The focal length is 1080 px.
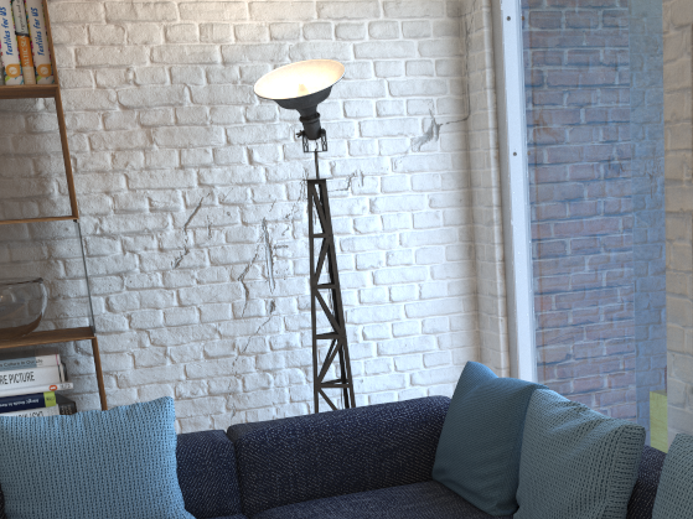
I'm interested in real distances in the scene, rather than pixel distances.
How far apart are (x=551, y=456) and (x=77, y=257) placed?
221 centimetres

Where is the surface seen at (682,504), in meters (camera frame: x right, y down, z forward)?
(0.68, 0.49, 2.11)

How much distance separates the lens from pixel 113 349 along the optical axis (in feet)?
14.1

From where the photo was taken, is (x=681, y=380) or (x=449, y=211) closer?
(x=681, y=380)

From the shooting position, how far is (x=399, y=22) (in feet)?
14.9

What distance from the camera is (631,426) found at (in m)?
2.52

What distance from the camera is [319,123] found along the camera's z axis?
4080mm

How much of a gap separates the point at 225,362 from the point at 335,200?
2.59 ft

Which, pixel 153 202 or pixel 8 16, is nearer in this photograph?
pixel 8 16

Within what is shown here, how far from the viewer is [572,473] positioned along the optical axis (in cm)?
260

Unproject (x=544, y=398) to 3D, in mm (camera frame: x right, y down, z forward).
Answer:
(545, 375, 2936)

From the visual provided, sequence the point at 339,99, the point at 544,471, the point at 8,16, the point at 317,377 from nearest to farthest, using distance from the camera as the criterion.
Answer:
the point at 544,471
the point at 8,16
the point at 317,377
the point at 339,99

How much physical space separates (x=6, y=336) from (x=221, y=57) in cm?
133

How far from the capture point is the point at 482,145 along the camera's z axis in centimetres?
449

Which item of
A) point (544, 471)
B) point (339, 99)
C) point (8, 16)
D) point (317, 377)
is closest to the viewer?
point (544, 471)

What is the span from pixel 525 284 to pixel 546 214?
0.34 metres

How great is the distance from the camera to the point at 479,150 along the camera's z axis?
4.53 m

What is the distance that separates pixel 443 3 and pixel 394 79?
14.3 inches

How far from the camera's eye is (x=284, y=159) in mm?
4442

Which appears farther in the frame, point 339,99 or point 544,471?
point 339,99

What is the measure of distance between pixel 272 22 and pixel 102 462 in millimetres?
1983

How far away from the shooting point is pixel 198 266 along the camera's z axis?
4369mm

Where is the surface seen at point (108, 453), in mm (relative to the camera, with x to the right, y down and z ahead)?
(-687, 561, 3157)
